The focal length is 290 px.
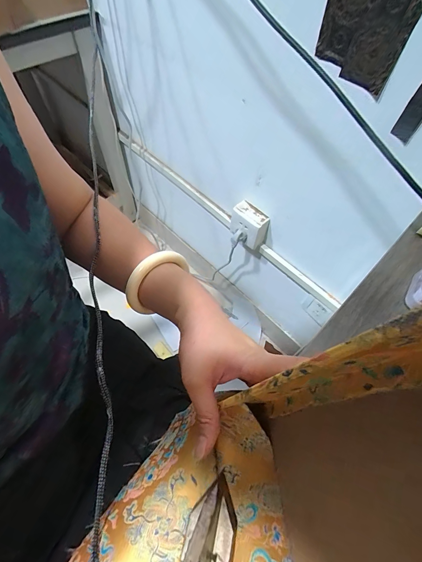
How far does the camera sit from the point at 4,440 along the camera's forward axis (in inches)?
8.62

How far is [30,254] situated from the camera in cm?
19.8

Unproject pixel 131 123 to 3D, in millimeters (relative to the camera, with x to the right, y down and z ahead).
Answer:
(-221, -440, 802)

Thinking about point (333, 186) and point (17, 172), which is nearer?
point (17, 172)

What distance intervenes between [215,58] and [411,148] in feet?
1.126

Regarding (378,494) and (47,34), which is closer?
(378,494)

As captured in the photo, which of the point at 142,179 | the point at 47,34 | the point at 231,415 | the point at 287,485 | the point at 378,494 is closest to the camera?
the point at 378,494

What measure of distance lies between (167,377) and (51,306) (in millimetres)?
224

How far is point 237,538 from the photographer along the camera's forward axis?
20.0 cm

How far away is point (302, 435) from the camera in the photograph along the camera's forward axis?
17.9cm

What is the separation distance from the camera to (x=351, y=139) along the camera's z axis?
362mm

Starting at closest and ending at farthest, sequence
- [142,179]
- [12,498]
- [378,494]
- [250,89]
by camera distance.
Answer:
[378,494] → [12,498] → [250,89] → [142,179]

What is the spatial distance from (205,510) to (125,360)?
0.242 m

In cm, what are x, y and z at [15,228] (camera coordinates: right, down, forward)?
(-12.9, -3.4, 18.8)

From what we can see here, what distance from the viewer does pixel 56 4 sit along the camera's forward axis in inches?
24.67

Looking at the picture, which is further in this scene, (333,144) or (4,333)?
(333,144)

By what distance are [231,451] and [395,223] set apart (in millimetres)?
431

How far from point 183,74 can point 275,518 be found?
2.257 feet

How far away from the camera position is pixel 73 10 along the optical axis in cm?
62.1

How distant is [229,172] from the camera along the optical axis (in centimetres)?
66.6

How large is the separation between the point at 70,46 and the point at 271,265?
2.353 ft

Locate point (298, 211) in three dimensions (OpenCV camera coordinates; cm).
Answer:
(18.8, -15.0, 61.5)

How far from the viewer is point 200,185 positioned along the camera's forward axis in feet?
2.518
